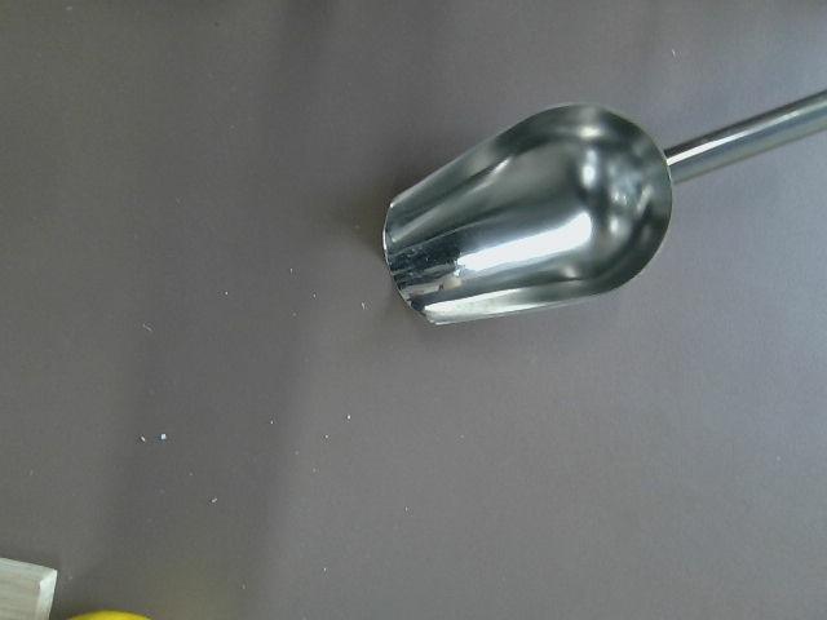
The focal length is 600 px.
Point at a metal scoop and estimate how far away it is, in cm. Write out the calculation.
Position in the image: (544, 218)
Edge pixels: (570, 105), (648, 261)
Span in pixels = sqrt((648 - 570)^2 + (261 - 105)^2) = 174 px
True span: about 8.9 cm
Distance = focal length * true span / span in pixels = 600 * 8.9 / 174 = 30.7 cm
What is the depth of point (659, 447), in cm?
34.8
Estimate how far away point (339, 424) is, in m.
0.34
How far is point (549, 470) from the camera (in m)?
0.34
